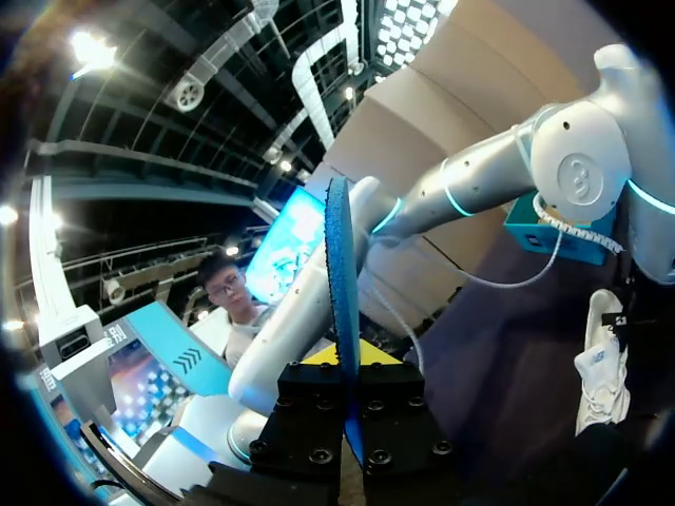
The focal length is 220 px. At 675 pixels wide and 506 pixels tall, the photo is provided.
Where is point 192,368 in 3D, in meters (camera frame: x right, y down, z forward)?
(-1.660, 1.133, 1.656)

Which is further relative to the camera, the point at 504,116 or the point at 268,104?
the point at 268,104

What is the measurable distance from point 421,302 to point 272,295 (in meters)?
1.344

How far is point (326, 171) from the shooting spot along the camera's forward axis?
1842 millimetres

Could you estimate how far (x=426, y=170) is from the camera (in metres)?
1.588

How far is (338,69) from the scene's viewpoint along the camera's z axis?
16.915ft

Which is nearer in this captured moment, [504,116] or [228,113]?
[504,116]

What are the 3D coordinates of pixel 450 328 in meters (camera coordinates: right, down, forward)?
(0.388, 0.272, 0.787)

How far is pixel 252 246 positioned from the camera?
799.4cm

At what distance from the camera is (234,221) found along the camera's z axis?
756.9cm

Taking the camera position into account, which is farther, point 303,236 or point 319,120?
point 319,120

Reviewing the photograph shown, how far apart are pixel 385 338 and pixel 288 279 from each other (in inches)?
46.86

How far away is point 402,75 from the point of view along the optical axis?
1447 millimetres

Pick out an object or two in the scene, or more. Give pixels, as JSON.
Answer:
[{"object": "insole", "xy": [340, 265]}]

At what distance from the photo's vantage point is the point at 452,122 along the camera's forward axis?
1.501 metres

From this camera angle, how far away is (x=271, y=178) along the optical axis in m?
7.303

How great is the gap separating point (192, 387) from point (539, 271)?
8.923 feet

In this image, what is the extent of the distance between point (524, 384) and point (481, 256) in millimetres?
1696
